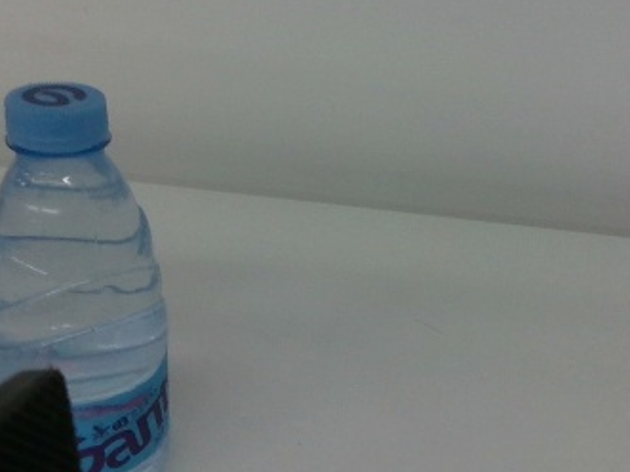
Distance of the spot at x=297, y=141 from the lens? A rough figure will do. 63 cm.
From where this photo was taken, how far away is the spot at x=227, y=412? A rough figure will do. 40 cm.
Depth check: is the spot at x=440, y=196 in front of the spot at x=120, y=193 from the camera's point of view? Nope.
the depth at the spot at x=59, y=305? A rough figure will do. 29 cm.
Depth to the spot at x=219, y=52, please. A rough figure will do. 61 cm.
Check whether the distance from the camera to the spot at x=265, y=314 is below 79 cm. Yep.
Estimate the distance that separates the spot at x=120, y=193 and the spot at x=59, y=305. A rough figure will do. 4 cm.
